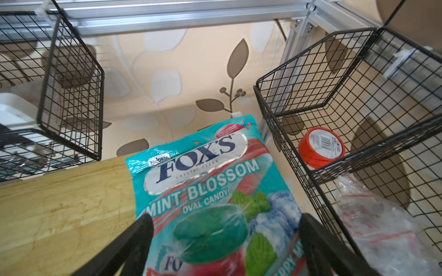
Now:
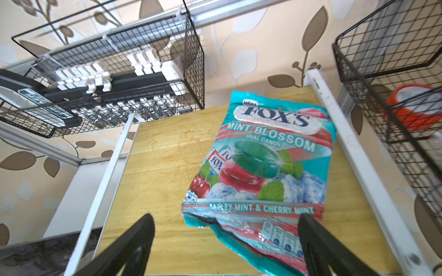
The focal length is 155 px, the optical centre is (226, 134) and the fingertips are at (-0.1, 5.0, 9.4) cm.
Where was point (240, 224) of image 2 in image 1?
out of view
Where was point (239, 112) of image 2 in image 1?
[152, 183]
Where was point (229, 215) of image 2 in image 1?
out of view
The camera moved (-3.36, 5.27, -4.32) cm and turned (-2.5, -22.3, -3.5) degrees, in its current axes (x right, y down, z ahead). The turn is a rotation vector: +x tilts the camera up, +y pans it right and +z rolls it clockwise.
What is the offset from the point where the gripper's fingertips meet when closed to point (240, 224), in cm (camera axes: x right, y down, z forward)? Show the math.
Same point in image 1: out of view, so can't triangulate
Estimated depth ≈ 12.8 cm
Right of the camera ≈ 1.2 cm
Down from the camera ≈ 7.0 cm
From the fingertips = (right, down, depth) − fingertips = (1.2, 7.0, 12.8) − (-0.1, 5.0, 9.4) = (1.3, 2.0, 3.4) cm
Would the fingertips close on that exact spot? no
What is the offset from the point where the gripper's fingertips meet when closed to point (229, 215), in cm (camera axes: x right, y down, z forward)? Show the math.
Same point in image 1: out of view, so can't triangulate
Estimated depth ≈ 13.3 cm
Right of the camera ≈ 0.3 cm
Down from the camera ≈ 6.6 cm
From the fingertips = (right, down, depth) − fingertips = (0.3, 6.6, 13.3) − (-0.1, 5.0, 9.4) = (0.4, 1.6, 3.9) cm
Would the fingertips close on that exact spot? no
